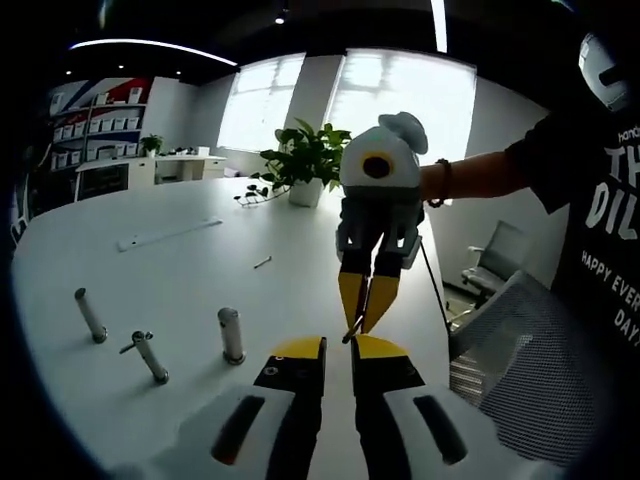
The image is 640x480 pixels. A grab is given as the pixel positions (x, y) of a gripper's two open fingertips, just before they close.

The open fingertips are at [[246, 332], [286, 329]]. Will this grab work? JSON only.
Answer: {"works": false, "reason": "misses"}

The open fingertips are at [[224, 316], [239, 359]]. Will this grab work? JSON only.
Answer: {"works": true}

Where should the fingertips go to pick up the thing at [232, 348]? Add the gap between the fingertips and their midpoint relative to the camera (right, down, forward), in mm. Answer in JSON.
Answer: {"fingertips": [[209, 337], [251, 335]], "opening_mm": 43, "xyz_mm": [-99, 90, 173]}

